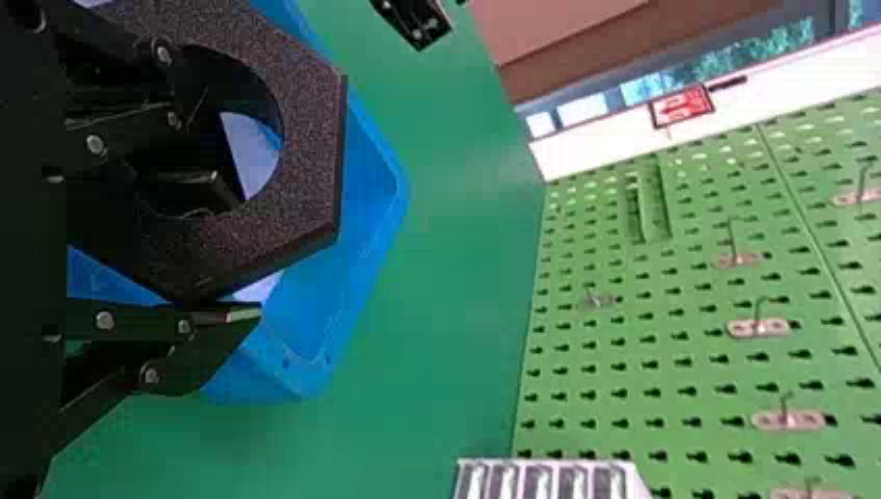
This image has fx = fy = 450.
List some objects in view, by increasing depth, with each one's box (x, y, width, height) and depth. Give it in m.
1. blue plastic bin: [69, 0, 338, 403]; 0.340 m
2. metal pegboard hook: [727, 295, 63, 44]; 0.681 m
3. green pegboard: [513, 127, 368, 372]; 0.739 m
4. metal pegboard hook: [717, 216, 46, 54]; 0.786 m
5. metal pegboard hook: [584, 283, 33, 27]; 0.873 m
6. red sign: [650, 85, 65, 44]; 1.382 m

